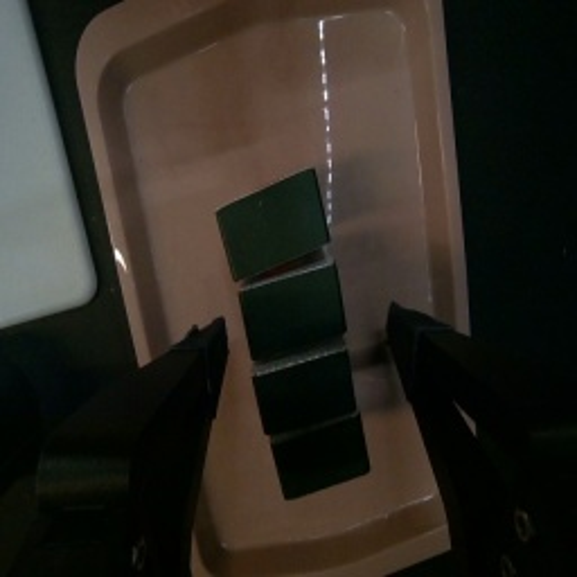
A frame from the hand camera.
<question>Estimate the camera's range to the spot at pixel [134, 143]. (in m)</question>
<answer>0.158 m</answer>
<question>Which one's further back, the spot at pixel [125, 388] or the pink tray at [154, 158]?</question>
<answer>The pink tray at [154, 158]</answer>
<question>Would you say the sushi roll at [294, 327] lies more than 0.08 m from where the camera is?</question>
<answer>Yes</answer>
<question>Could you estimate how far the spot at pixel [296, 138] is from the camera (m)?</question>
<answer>0.160 m</answer>
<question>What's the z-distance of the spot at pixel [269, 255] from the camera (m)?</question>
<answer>0.132 m</answer>
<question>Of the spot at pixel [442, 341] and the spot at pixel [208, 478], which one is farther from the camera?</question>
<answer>The spot at pixel [208, 478]</answer>
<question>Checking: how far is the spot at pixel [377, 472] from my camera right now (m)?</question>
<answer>0.188 m</answer>
